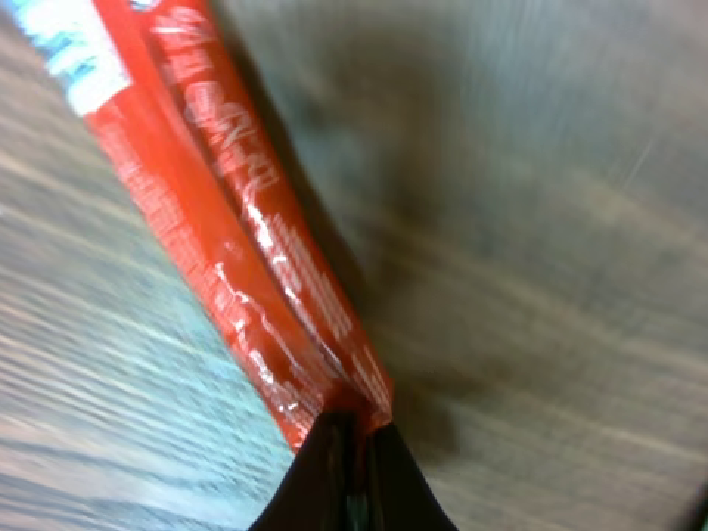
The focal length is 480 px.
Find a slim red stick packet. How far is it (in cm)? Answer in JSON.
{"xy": [223, 219], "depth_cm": 8.5}
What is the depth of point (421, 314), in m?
0.10
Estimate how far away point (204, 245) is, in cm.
8.6
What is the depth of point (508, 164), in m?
0.09
